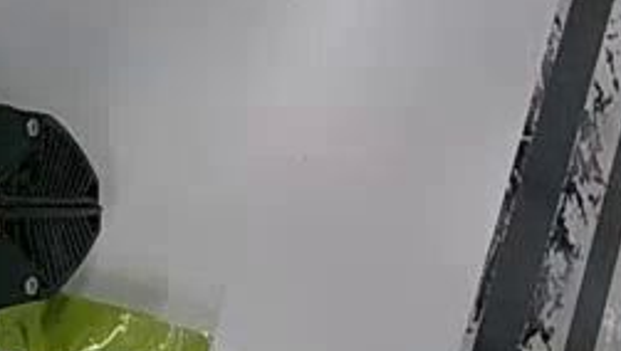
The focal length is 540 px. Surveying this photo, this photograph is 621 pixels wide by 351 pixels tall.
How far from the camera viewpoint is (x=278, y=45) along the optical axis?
0.870 feet

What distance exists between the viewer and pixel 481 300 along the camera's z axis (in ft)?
6.190

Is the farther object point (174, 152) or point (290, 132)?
point (290, 132)

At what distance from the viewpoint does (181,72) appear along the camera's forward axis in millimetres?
232

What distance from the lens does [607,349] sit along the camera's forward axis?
8.847ft

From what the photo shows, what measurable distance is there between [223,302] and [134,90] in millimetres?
106

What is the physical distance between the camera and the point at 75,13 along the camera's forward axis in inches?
7.90

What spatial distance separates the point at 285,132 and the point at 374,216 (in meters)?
0.083

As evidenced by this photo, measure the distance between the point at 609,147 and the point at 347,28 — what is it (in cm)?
255.9

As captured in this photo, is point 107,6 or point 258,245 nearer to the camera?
point 107,6

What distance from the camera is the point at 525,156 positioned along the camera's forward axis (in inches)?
78.97

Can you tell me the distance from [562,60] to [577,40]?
14.2 centimetres

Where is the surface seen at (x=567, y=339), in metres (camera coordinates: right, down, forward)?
(1.108, 0.716, 2.381)

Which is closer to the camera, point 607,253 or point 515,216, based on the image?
point 515,216

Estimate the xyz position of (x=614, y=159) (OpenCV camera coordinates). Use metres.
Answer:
(1.373, -0.069, 2.554)

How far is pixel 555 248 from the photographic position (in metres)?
2.224

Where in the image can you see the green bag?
[159, 347]

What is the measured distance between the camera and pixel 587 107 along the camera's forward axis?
2.309m
